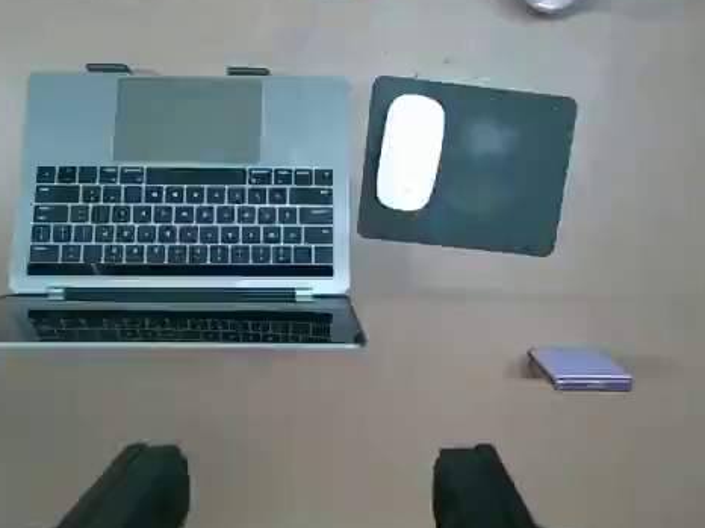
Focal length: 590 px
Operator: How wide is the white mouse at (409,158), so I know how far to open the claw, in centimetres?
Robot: 5.6 cm
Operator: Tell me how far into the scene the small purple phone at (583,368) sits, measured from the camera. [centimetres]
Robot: 57.1 cm
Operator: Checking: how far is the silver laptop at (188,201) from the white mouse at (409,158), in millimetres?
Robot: 214 mm
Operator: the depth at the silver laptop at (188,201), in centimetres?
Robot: 53.7 cm
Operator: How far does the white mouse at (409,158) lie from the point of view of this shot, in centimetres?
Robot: 57.3 cm
